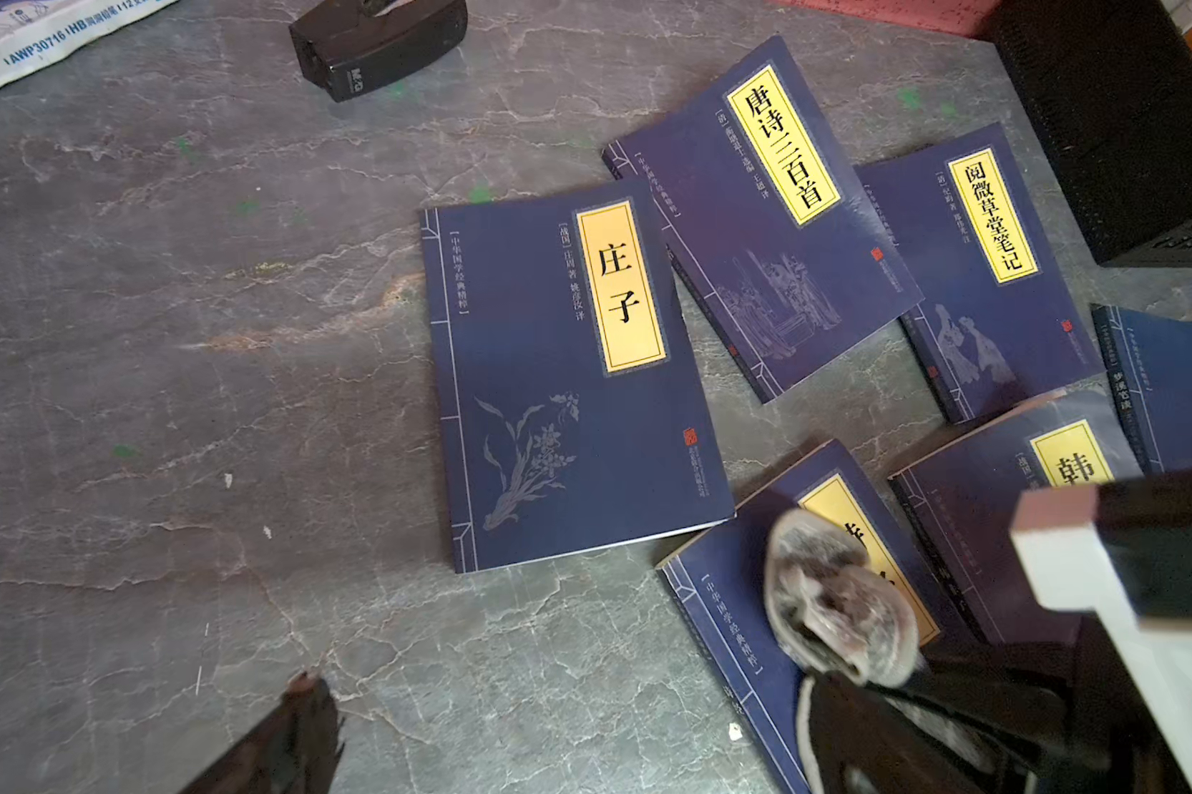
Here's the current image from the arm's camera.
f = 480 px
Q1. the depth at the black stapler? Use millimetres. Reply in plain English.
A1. Seen from the camera, the black stapler lies at a depth of 274 millimetres.

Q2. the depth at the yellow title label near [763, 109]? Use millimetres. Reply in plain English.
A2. Seen from the camera, the yellow title label near [763, 109] lies at a depth of 312 millimetres.

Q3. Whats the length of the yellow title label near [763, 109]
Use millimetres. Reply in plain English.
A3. The physical length of the yellow title label near [763, 109] comes to roughly 93 millimetres.

